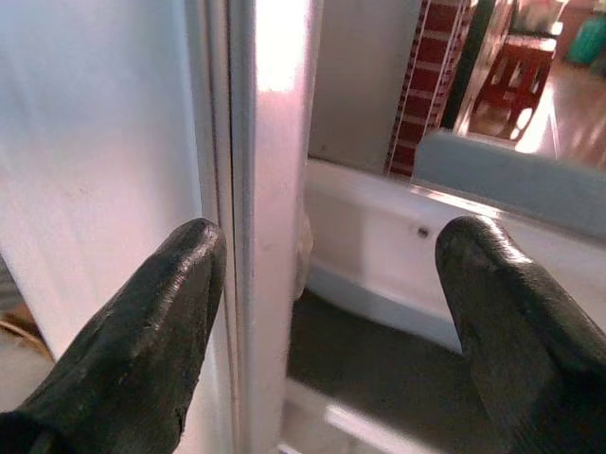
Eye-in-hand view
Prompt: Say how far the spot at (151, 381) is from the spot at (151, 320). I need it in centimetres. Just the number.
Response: 0.9

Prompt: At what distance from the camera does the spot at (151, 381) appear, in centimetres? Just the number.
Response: 6.0

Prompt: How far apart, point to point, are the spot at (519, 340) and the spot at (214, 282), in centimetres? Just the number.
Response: 6.3

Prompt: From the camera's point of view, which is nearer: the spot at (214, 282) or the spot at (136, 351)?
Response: spot at (136, 351)

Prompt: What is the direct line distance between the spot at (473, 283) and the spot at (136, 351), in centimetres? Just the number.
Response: 6.6

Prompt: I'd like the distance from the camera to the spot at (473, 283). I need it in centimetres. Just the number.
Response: 8.1

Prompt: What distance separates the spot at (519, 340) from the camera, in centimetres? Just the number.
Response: 6.4

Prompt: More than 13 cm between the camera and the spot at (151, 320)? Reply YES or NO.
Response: NO

